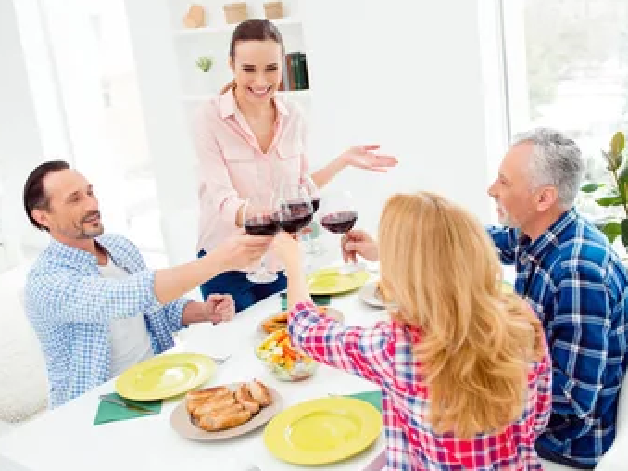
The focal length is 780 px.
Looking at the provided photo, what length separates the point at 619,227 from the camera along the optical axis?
9.37ft

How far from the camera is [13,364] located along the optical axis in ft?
13.1

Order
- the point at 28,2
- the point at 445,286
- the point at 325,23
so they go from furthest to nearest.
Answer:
the point at 28,2 → the point at 325,23 → the point at 445,286

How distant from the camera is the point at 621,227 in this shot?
284 cm

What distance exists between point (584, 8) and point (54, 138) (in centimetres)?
398

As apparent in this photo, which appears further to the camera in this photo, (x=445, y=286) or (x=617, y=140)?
(x=617, y=140)

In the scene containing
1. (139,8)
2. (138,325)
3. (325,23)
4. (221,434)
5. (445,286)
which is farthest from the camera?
(139,8)

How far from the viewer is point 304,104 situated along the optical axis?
4.39m

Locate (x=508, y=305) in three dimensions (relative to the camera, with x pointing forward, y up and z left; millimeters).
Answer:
(1329, -119, -333)

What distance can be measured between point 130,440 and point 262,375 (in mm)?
328

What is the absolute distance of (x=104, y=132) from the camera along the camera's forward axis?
5881 millimetres

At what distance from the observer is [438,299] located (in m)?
1.25

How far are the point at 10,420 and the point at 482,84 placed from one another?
8.35ft

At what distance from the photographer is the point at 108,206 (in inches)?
237

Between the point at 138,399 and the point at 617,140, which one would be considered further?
the point at 617,140

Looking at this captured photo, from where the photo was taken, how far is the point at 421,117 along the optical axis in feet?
12.5

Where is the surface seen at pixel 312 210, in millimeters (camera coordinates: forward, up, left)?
(1839, 59, 3)

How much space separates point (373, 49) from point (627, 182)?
60.0 inches

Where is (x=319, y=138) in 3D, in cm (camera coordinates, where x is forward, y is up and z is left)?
(414, 52, -3)

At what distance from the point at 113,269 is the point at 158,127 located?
282 centimetres

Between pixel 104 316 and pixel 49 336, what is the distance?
0.25 meters

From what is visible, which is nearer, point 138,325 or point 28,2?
point 138,325

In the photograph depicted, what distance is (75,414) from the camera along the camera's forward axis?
1699mm
